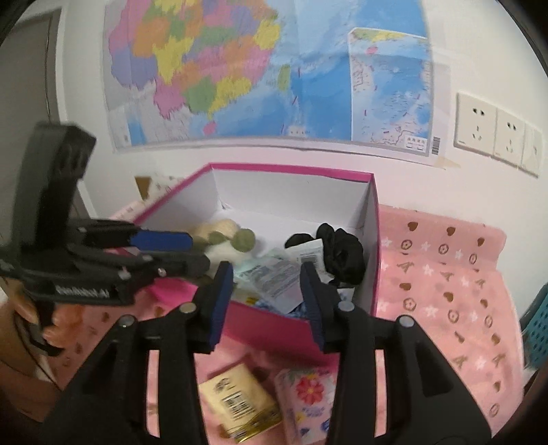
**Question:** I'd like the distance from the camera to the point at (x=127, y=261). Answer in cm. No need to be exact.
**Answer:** 11

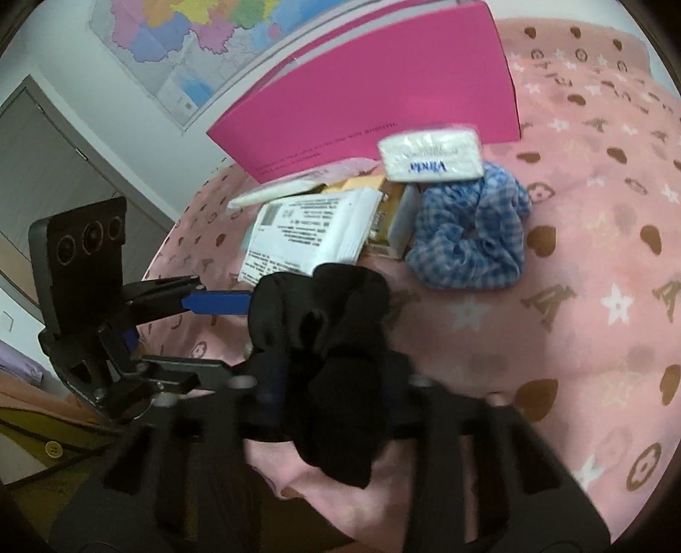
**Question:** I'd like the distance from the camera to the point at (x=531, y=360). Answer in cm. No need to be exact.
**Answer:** 8

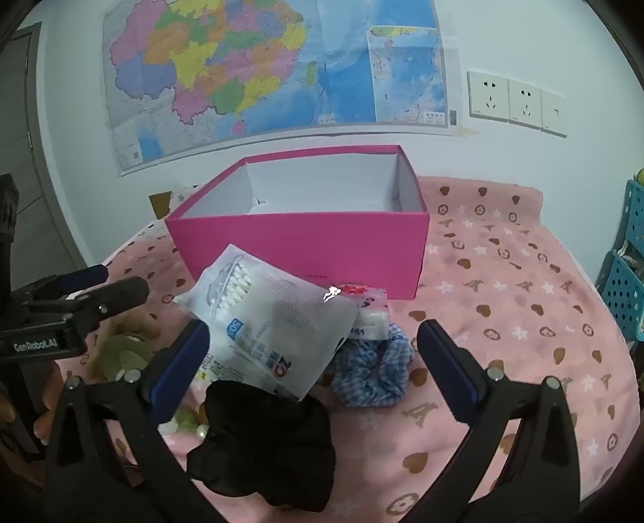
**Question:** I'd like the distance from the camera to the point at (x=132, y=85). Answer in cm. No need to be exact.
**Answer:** 43

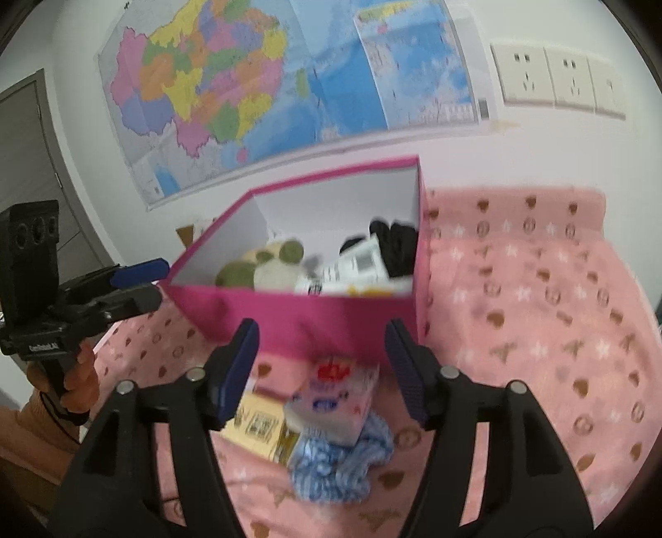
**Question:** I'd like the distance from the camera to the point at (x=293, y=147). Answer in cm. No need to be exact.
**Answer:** 40

